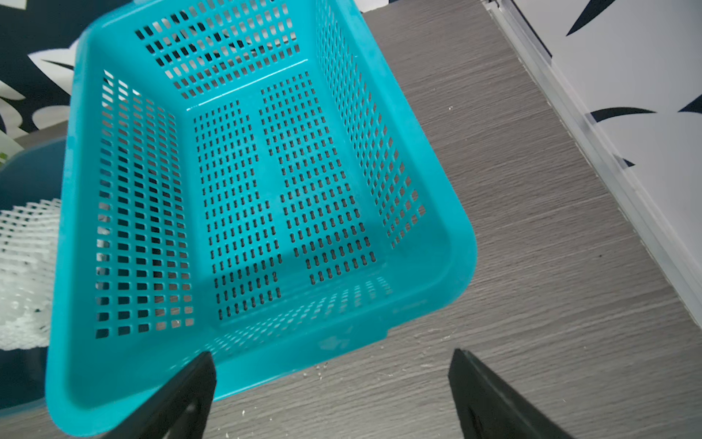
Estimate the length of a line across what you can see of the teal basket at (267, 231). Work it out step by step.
Actual size: about 26.3 cm
Edge pixels: (60, 233), (422, 131)
Apparent size = sqrt((422 - 60)^2 + (233 - 131)^2) = 376 px
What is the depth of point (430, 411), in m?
0.197
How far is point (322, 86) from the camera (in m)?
0.308
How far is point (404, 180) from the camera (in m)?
0.168
